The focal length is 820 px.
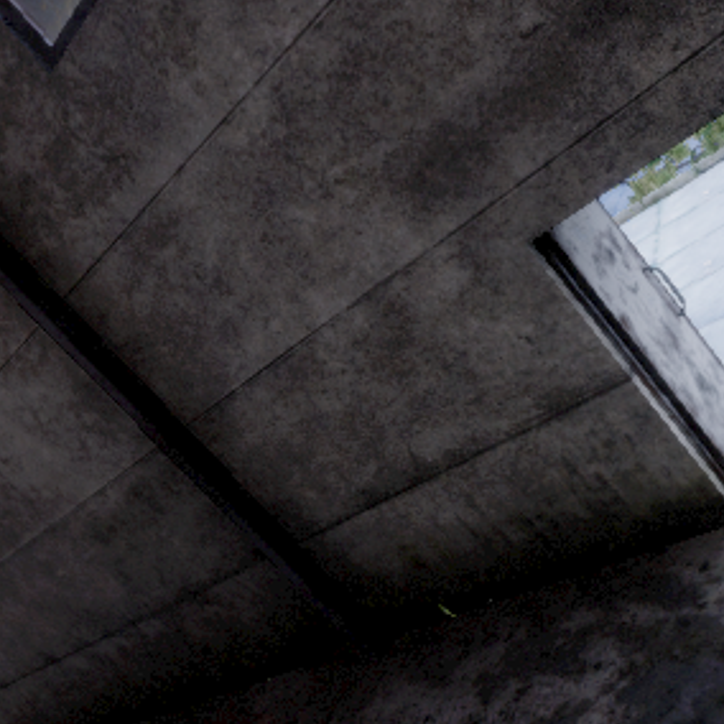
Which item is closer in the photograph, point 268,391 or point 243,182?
point 243,182

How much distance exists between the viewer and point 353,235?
508 cm

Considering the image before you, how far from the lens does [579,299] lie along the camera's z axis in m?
5.02

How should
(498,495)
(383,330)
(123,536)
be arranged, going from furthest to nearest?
(123,536)
(498,495)
(383,330)

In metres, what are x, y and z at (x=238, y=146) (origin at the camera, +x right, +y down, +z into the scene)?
(-0.77, -1.25, 5.00)

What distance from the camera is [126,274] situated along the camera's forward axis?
223 inches

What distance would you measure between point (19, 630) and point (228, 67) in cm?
683

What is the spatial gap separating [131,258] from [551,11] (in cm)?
294

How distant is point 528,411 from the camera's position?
535 cm

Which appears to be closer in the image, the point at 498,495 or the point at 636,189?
the point at 498,495

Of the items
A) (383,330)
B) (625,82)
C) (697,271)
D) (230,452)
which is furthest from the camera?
(697,271)

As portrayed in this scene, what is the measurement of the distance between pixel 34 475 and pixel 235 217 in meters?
3.47

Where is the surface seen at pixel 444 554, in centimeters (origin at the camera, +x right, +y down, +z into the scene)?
(59, 146, 614)

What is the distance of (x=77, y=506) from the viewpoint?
713 cm

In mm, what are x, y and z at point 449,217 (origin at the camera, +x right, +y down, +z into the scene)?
(447, -776, 4875)

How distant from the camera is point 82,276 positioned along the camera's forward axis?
5.79m

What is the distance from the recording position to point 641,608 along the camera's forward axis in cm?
523

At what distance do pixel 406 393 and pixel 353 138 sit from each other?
166 cm

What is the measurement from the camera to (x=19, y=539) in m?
7.66

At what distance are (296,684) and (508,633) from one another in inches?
91.7

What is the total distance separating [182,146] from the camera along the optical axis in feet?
16.7

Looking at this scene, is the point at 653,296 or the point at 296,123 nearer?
the point at 296,123

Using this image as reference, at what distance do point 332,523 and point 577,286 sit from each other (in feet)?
8.37
